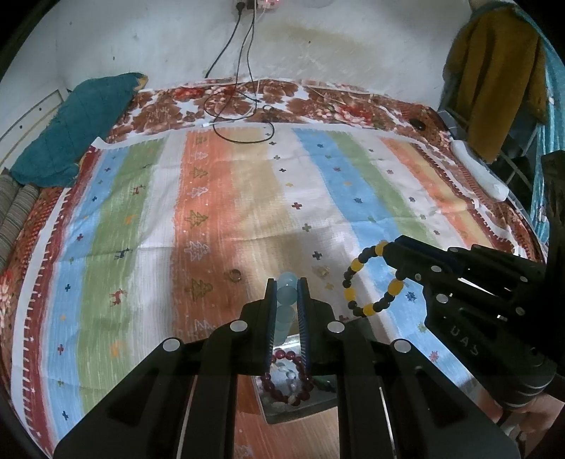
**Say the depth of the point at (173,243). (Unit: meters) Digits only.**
0.317

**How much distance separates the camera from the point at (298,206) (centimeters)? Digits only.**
41.4

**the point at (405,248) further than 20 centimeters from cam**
No

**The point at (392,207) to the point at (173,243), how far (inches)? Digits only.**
18.0

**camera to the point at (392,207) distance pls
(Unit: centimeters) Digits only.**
45.8

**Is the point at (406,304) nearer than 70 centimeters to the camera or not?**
Yes

